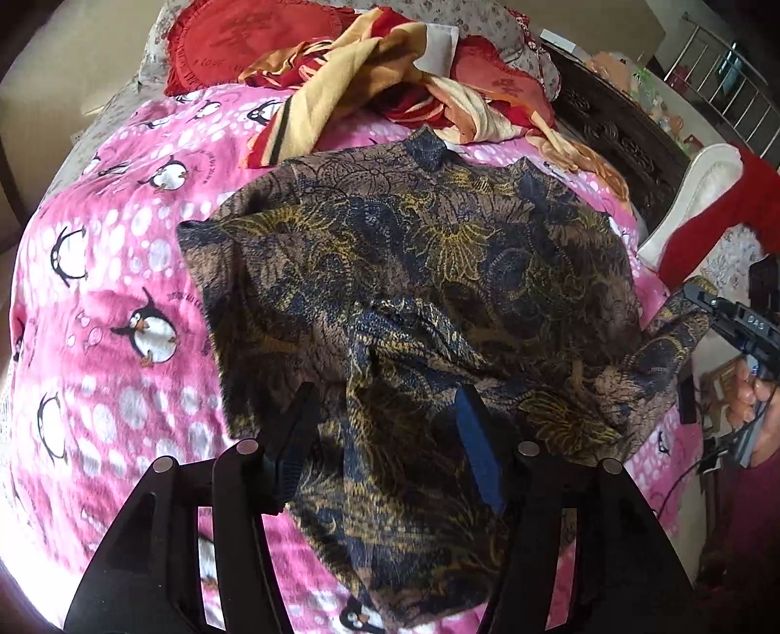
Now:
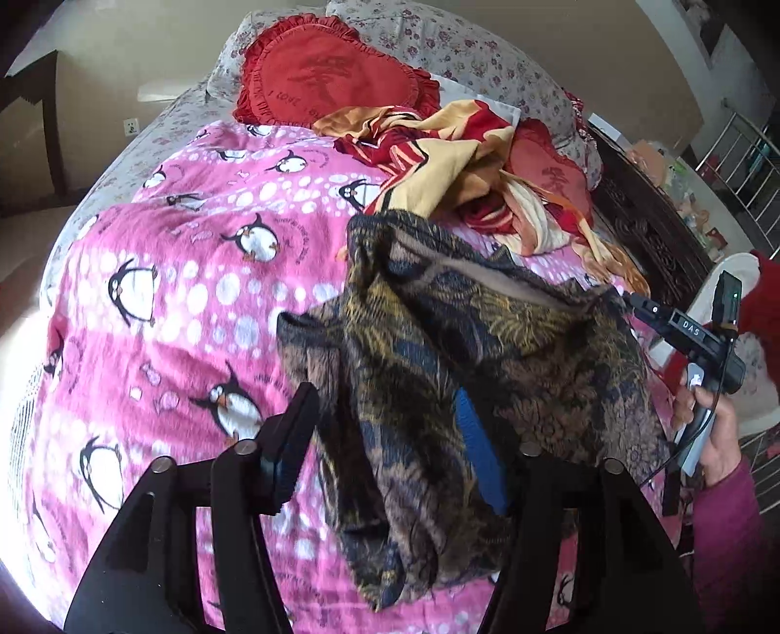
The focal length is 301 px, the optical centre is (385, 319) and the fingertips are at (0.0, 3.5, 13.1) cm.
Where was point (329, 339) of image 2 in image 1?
[223, 232]
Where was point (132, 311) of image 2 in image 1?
[70, 272]
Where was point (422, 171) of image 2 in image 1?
[319, 72]
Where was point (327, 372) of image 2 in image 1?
[220, 263]
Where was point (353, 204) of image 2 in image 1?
[260, 121]
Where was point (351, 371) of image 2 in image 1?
[248, 259]
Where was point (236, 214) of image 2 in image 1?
[154, 162]
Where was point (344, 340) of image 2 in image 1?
[238, 232]
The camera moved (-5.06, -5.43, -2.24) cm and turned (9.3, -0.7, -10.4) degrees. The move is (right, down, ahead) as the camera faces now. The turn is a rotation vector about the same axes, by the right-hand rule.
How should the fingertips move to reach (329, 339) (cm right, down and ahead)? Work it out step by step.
Match in image 1: (223, 232)
Lens distortion: too large to triangulate
Depth by eye ~ 18.5 cm
Right of the camera = (x - centre x) * depth / focal length = (329 - 385) * 18.5 / 301 = -3.4 cm
Down from the camera = (y - centre y) * depth / focal length = (339 - 319) * 18.5 / 301 = 1.2 cm
Offset = (right, down, depth) - fingertips = (-3.4, 1.2, 18.5) - (0.0, 3.5, 13.1) = (-3.4, -2.3, 5.4) cm
Would closing now pinch that exact spot? no
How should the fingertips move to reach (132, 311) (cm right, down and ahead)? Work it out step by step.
Match in image 1: (70, 272)
Lens distortion: too large to triangulate
Depth by eye ~ 17.0 cm
Right of the camera ~ -19.5 cm
Down from the camera ~ -0.6 cm
Offset = (right, down, depth) - fingertips = (-19.5, -0.6, 17.0) - (0.0, 3.5, 13.1) = (-19.5, -4.1, 3.9) cm
Would closing now pinch that exact spot? no
